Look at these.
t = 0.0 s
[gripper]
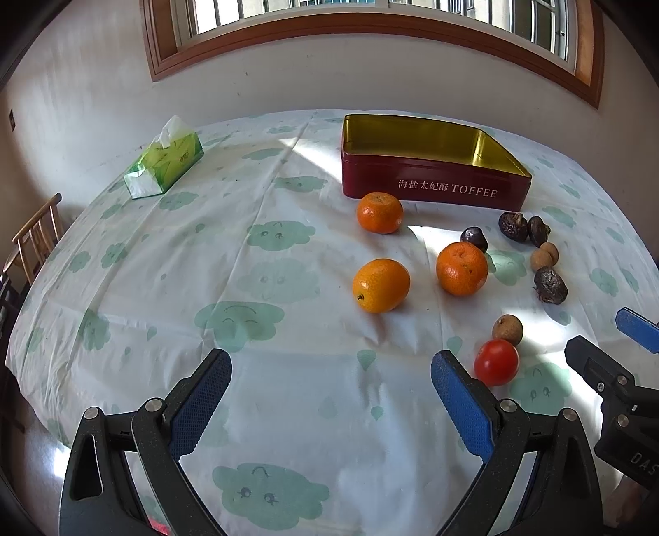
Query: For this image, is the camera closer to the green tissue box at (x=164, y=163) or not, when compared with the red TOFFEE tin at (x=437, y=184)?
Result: no
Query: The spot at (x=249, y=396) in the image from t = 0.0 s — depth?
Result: roughly 5.6 inches
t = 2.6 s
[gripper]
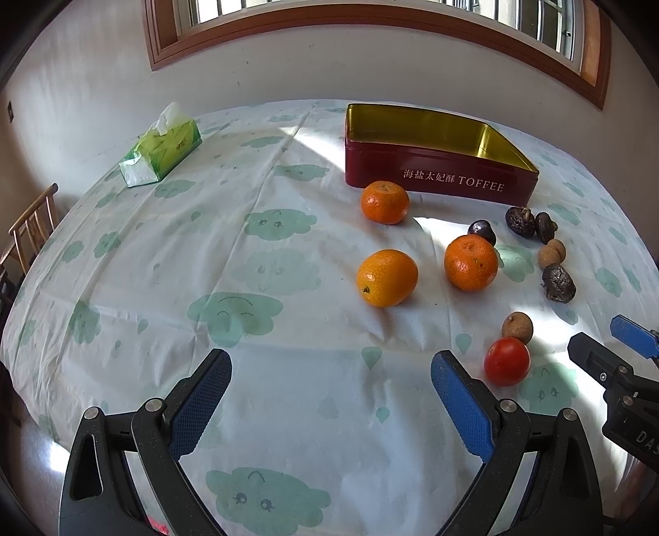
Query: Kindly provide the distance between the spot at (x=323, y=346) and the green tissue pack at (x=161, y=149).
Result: roughly 14.8 inches
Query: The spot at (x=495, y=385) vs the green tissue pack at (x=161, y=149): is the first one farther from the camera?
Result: no
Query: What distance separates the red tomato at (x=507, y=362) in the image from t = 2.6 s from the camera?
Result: roughly 4.5 inches
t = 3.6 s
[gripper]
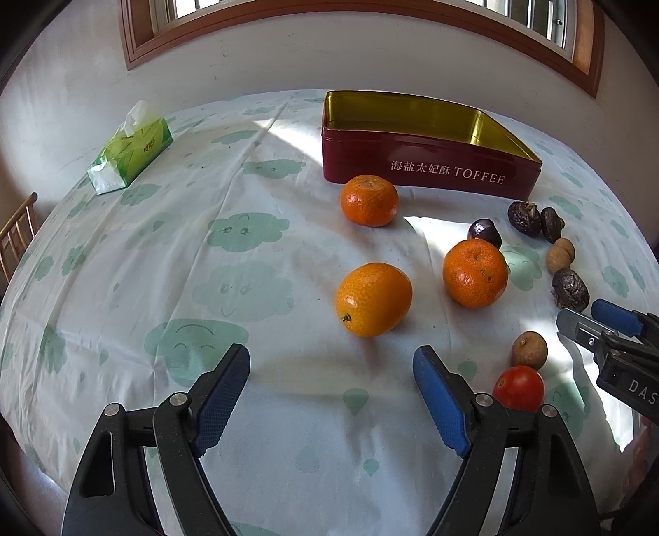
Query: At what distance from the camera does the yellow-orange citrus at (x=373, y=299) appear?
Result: roughly 4.5 inches
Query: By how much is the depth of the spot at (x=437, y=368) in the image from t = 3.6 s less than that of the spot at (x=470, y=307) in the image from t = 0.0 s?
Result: 3.2 inches
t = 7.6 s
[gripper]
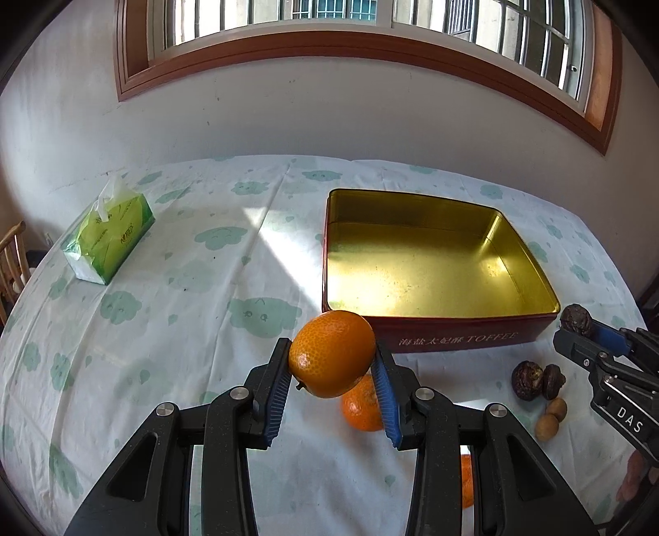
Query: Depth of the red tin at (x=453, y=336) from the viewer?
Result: roughly 7.1 inches
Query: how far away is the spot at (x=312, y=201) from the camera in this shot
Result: roughly 13.8 inches
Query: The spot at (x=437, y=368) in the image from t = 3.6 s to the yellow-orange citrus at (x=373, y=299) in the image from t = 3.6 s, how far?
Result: roughly 1.7 inches
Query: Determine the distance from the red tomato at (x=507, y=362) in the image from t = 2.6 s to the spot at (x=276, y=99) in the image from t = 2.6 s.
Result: roughly 31.6 inches
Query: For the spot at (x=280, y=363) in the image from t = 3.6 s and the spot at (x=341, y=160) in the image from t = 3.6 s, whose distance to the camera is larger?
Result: the spot at (x=341, y=160) in the image from t = 3.6 s
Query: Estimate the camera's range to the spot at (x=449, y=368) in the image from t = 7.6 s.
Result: roughly 7.5 inches
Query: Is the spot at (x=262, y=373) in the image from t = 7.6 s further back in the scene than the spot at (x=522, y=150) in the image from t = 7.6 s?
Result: no
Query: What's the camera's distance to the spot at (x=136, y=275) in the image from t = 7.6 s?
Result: roughly 9.6 inches
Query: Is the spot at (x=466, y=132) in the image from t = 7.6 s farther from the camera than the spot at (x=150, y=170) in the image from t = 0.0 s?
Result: yes
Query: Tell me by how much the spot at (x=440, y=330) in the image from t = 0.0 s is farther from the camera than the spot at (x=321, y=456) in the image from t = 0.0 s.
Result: roughly 1.8 inches
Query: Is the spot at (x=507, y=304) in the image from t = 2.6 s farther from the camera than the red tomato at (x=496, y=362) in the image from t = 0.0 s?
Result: yes
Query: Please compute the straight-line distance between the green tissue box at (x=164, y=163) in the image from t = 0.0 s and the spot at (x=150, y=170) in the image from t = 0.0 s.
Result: roughly 0.9 inches
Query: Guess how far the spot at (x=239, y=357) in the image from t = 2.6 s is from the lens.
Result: roughly 5.7 inches
